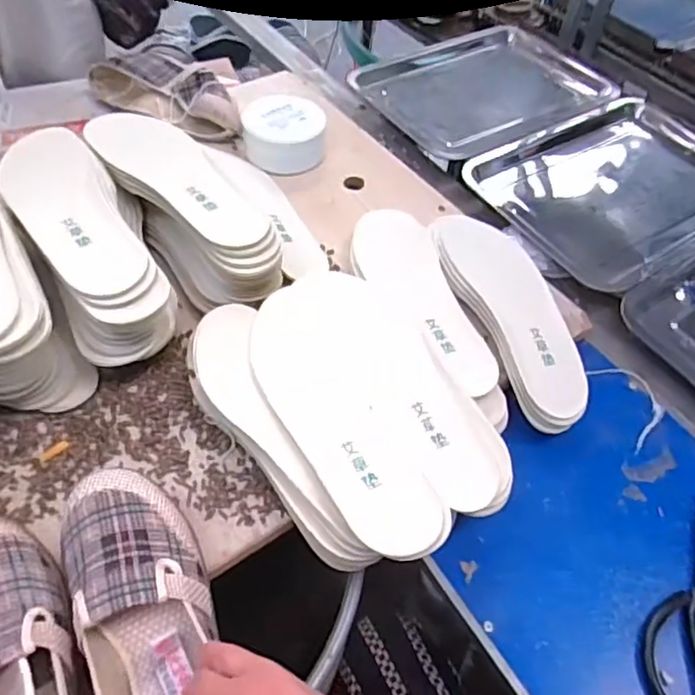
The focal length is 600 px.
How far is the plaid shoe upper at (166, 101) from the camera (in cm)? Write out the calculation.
Edge pixels: (89, 72), (241, 127)
Real size ~ 22.2 cm
Size in pixels = sqrt((241 - 89)**2 + (127 - 72)**2) = 162 px
Distance = focal length * real size / size in pixels = 600 * 22.2 / 162 = 82.2 cm
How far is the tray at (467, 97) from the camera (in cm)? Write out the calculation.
Edge pixels: (348, 75), (618, 94)
Real size ~ 43.0 cm
Size in pixels = sqrt((618 - 348)**2 + (94 - 75)**2) = 271 px
Distance = focal length * real size / size in pixels = 600 * 43.0 / 271 = 95.2 cm
